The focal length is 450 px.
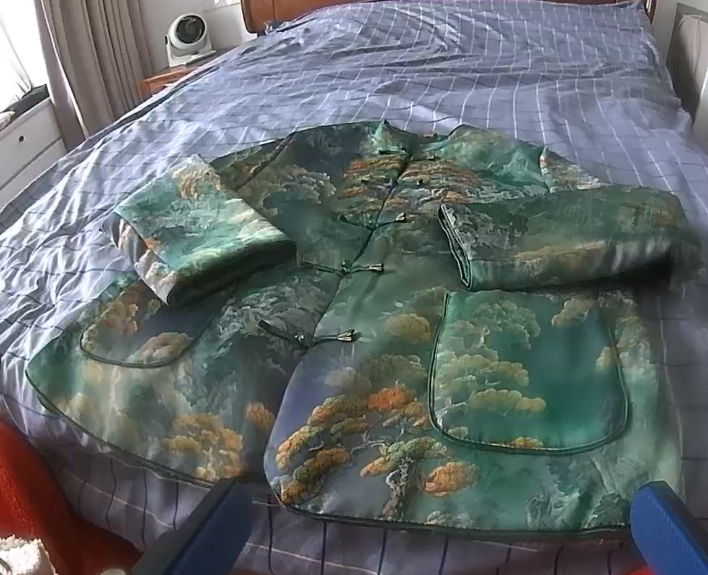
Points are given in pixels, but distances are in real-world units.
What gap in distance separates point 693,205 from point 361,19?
1538mm

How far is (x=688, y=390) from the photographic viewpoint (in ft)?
0.998

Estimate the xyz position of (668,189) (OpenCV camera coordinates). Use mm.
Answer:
(484, -178, 565)

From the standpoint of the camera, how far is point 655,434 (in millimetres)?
247

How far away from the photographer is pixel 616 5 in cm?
151.6

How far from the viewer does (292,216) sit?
1.732ft

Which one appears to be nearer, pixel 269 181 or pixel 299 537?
pixel 299 537

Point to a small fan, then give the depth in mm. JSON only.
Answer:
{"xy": [189, 37], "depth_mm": 2203}

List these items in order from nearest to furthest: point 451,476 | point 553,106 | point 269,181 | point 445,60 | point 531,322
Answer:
point 451,476 < point 531,322 < point 269,181 < point 553,106 < point 445,60

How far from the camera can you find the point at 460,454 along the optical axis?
10.96 inches

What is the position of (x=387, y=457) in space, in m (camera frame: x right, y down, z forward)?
(0.021, 0.115, 0.286)

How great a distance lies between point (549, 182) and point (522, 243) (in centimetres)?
18.7

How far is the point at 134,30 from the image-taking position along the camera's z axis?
7.540ft

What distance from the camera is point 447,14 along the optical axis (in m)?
1.581

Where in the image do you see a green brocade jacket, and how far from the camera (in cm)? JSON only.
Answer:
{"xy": [377, 320], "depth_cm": 37.0}

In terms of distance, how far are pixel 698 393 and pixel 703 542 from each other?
0.339 m

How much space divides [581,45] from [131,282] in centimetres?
173.7

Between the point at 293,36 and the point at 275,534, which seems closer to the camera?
the point at 275,534

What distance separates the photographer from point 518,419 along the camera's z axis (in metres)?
0.286
